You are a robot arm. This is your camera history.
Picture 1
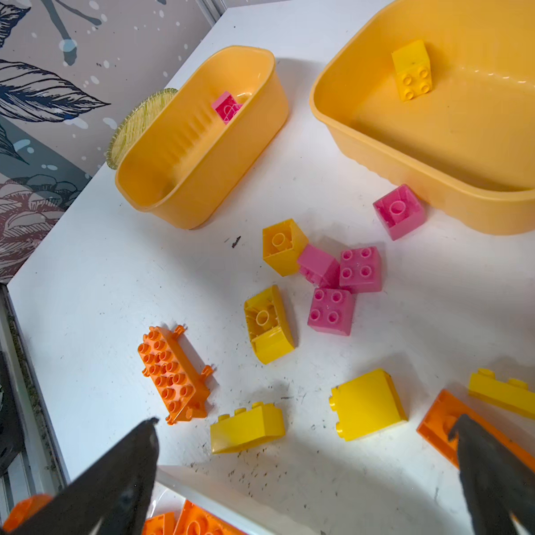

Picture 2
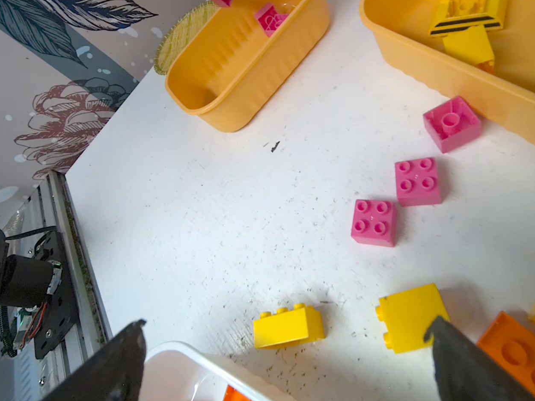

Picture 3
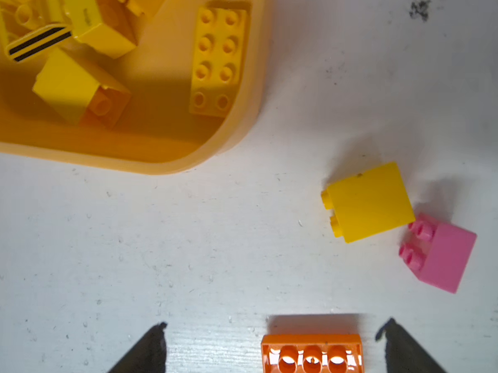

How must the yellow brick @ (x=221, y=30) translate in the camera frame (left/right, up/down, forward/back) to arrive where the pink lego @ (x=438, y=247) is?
right: 11.9 centimeters, down: 12.2 centimeters and back: 3.1 centimeters
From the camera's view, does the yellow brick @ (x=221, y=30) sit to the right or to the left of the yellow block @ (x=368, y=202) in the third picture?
left
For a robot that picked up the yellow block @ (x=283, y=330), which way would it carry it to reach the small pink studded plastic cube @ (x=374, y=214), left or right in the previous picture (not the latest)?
right
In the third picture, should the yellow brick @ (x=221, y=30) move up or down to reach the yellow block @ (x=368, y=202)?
down
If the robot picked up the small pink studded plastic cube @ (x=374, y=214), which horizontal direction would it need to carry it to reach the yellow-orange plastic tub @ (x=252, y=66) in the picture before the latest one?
left
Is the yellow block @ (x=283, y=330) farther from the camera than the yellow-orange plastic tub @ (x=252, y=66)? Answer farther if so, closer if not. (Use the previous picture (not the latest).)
closer
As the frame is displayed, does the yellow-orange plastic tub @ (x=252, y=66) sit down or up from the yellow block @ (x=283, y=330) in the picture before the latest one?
up
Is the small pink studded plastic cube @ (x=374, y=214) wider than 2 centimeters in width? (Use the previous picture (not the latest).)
yes
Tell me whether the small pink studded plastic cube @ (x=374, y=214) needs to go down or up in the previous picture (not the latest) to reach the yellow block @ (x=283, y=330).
down
